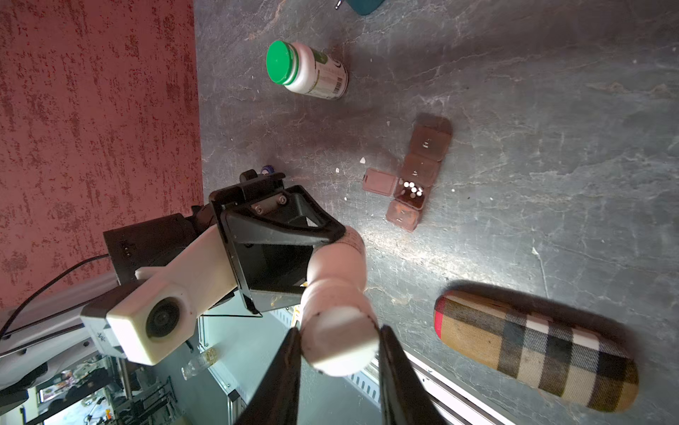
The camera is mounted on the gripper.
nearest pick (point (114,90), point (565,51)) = point (565,51)
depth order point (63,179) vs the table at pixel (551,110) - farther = point (63,179)
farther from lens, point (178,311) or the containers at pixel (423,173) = containers at pixel (423,173)
